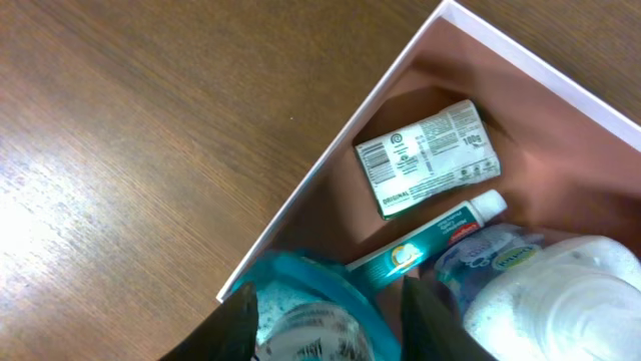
Query: Before approaching the bottle at (548, 299), how far must I move horizontally and vertically to be lined up? Tell me briefly.
Result: Approximately 8.9 centimeters right and 2.2 centimeters down.
Query: How far ahead, along the approach direction, is the bottle at (548, 299) from the gripper fingers? Answer in a sentence.
Result: That'd be 2.2 centimeters.
